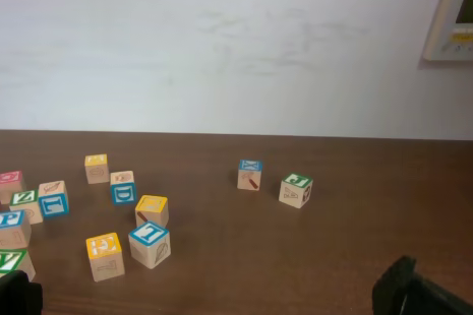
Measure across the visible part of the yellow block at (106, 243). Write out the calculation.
Real size ≈ 3.0 cm
Edge pixels: (88, 249), (118, 241)
Size in pixels = √((118 − 88)² + (249 − 241)²) = 31 px
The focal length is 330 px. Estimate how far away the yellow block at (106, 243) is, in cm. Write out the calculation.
Distance from the camera = focal length × real size / size in pixels = 330 × 3.0 / 31 = 31.9 cm
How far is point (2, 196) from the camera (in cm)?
43.4
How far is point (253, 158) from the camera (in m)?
0.553
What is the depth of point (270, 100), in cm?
60.6
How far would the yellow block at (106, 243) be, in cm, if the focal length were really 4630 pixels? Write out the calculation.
Distance from the camera = focal length × real size / size in pixels = 4630 × 3.0 / 31 = 448.1 cm
